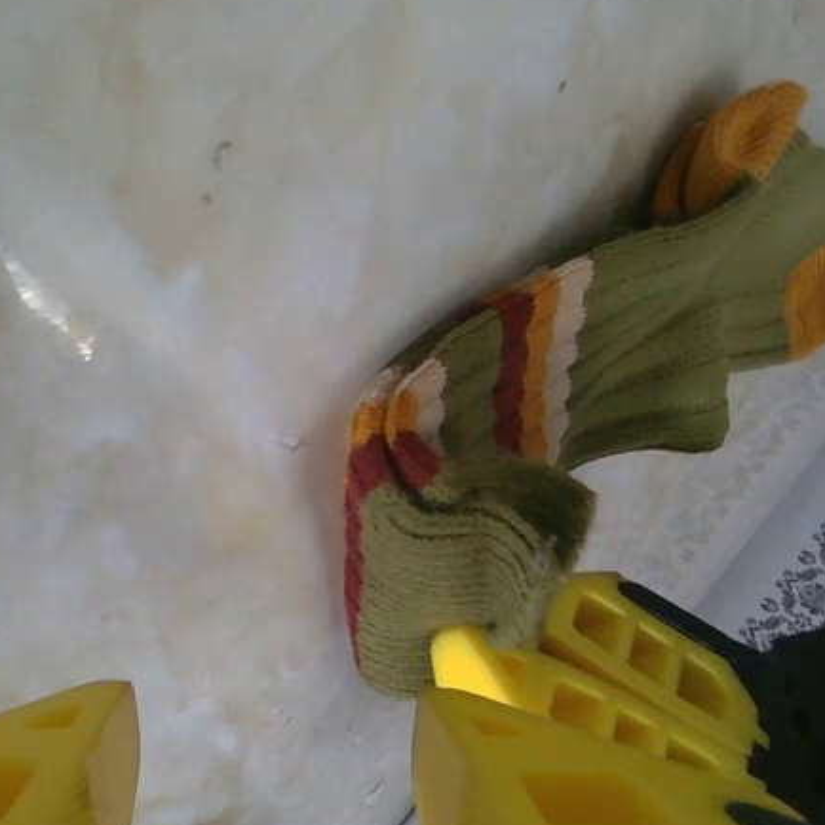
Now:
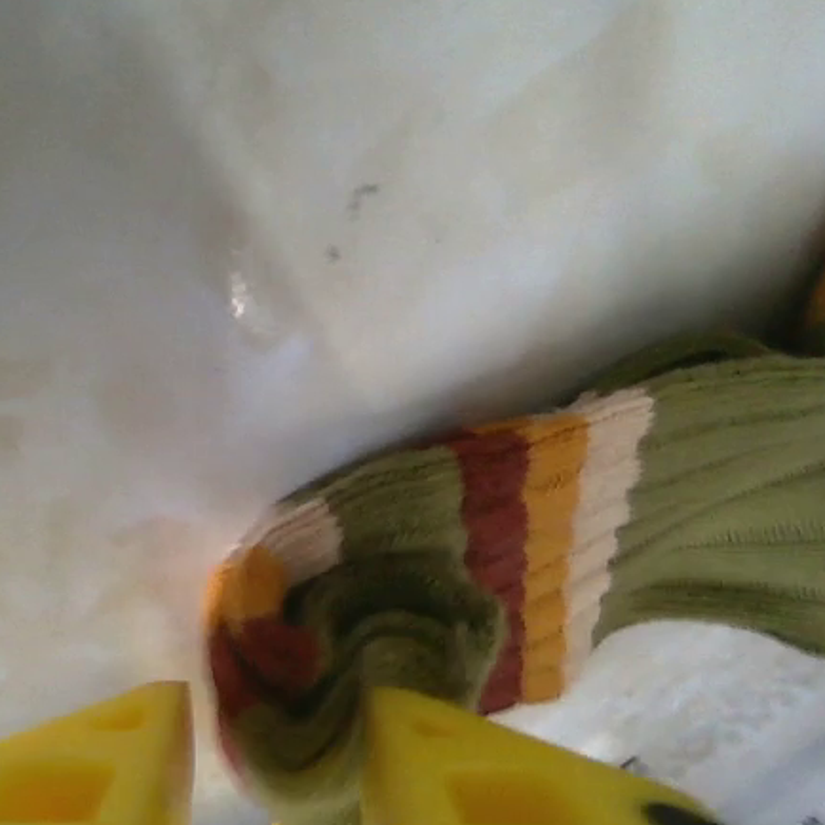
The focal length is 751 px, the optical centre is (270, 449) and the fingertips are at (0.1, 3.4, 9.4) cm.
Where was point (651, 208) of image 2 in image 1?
[427, 141]
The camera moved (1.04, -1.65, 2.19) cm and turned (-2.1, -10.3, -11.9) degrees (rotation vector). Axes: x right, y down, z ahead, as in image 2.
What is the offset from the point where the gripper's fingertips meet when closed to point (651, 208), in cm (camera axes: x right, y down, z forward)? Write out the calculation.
Match in image 1: (427, 141)
Lens distortion: small
With the camera's turn undone = (427, 141) rotated by (2.1, 10.3, 11.9) degrees = (648, 144)
Disparity in y = 144 − 208 = -64 px
Pixels from centre = 144 − 449 = -305 px
Depth = (focal length × move down − pixels from centre × move ahead) ÷ disparity = (751 × (-1.65) − (-305) × 2.19) ÷ (-64) = (-1239.15 − (-667.95)) ÷ (-64) = -571.2 ÷ (-64) = 8.9 cm
Right of the camera = (x − centre x) × depth ÷ focal length = (651 − 270) × 8.9 ÷ 751 = 4.5 cm
Down from the camera = (y − centre y) × depth ÷ focal length = (208 − 449) × 8.9 ÷ 751 = -2.9 cm
Offset = (right, down, depth) − fingertips = (4.5, -2.9, 8.9) − (0.1, 3.4, 9.4) = (4.4, -6.3, -0.5) cm
Between the fingers? no
